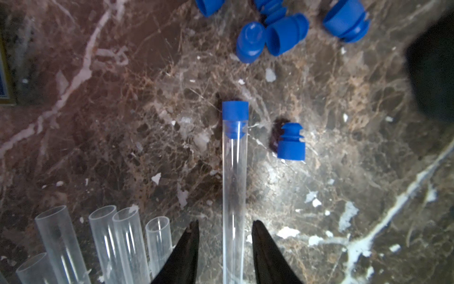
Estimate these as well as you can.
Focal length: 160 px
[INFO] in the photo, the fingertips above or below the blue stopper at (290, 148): below
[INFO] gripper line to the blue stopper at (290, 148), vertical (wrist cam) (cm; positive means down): -4.2
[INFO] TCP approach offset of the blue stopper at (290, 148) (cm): 1.6
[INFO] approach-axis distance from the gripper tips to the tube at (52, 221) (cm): 1.2
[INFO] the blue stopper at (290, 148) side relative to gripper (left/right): right
